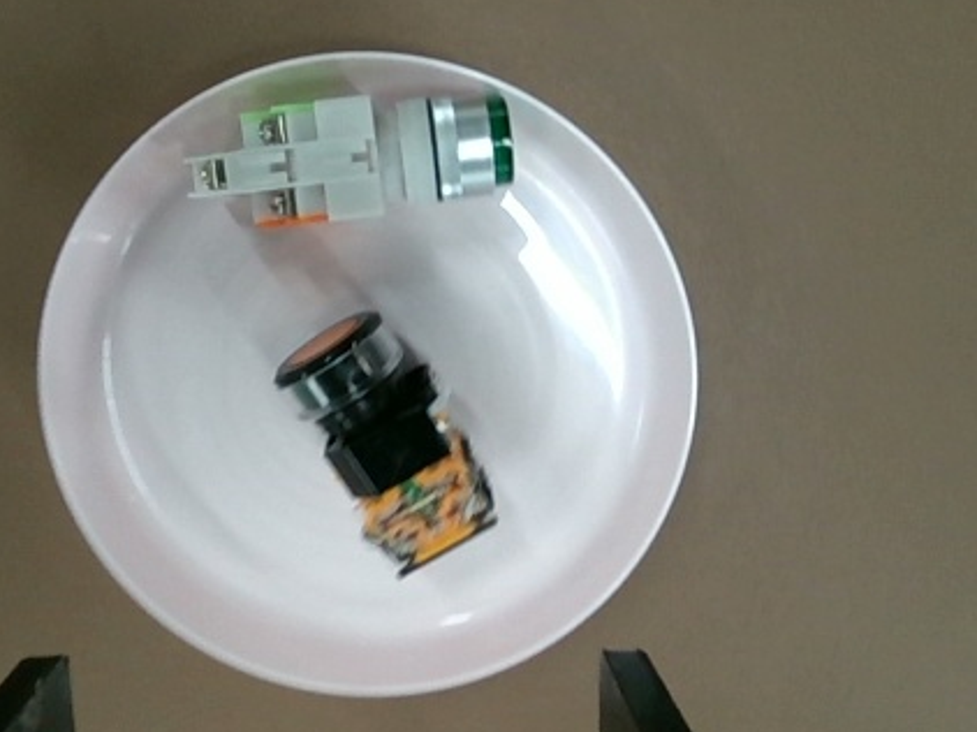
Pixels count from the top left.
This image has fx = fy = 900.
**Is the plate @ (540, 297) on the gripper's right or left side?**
right

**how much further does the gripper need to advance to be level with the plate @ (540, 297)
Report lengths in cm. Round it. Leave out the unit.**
10

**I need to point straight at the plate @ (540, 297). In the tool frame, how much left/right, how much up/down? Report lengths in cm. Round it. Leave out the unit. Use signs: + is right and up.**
(5, 6)

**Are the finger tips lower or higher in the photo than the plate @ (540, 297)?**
lower

